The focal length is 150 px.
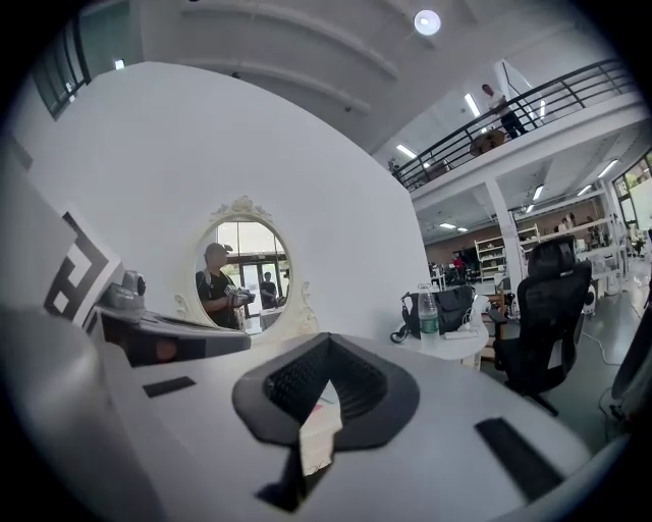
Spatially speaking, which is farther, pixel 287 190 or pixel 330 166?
pixel 330 166

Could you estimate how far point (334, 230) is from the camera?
3.024ft

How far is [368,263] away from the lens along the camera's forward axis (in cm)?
102.1

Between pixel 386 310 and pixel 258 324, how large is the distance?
835 mm

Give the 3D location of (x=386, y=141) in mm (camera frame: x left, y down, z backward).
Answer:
(-1666, -3458, -3650)

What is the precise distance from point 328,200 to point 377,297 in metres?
0.72

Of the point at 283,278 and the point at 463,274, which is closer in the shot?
the point at 283,278

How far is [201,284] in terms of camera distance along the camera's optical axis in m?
0.55

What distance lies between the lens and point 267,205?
2.398 feet

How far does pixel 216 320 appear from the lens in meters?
0.55

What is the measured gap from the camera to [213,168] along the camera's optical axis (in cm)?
60.8

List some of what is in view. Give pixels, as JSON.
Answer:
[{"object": "mirror", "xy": [241, 270]}]

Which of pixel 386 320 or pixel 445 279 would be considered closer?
pixel 386 320

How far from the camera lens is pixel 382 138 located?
359.1cm

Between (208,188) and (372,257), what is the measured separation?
3.429 ft

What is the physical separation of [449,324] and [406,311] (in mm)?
251

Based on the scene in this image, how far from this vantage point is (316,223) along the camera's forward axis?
86.4 cm

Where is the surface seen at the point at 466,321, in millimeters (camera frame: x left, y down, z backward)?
(-764, 338, -660)
